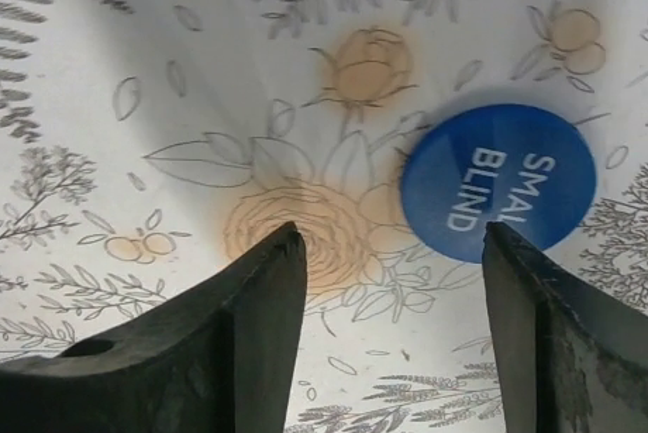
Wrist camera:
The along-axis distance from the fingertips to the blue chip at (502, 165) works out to 1 cm.
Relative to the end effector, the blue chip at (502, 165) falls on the right.
